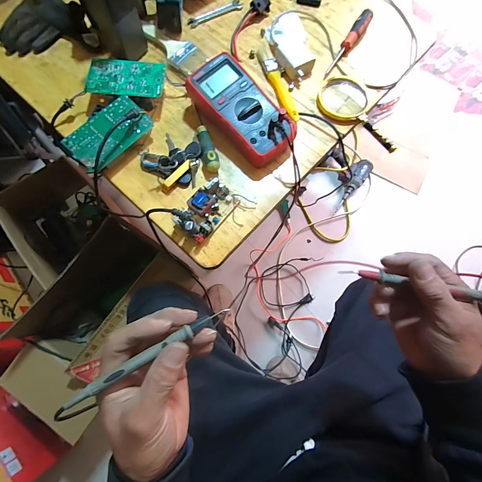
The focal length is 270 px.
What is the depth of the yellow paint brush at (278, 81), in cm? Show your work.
Edges: (261, 45), (296, 122)
Actual size across the view ≈ 15.2 cm
Apparent size = √((296 - 261)² + (122 - 45)²) = 85 px
Distance from the camera = focal length × actual size / apparent size = 270 × 15.2 / 85 = 48.3 cm
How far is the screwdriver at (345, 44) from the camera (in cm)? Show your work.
Edges: (368, 8), (324, 79)
Actual size across the view ≈ 15.7 cm
Apparent size = √((368 - 324)² + (79 - 8)²) = 84 px
Distance from the camera = focal length × actual size / apparent size = 270 × 15.7 / 84 = 50.5 cm
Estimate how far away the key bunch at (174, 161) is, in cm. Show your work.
Edges: (140, 160), (200, 160)
Actual size across the view ≈ 9.7 cm
Apparent size = 200 - 140 = 60 px
Distance from the camera = focal length × actual size / apparent size = 270 × 9.7 / 60 = 43.6 cm
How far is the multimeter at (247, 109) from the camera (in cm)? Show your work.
Edges: (200, 67), (282, 154)
Actual size across the view ≈ 19.1 cm
Apparent size = √((282 - 200)² + (154 - 67)²) = 120 px
Distance from the camera = focal length × actual size / apparent size = 270 × 19.1 / 120 = 43.0 cm
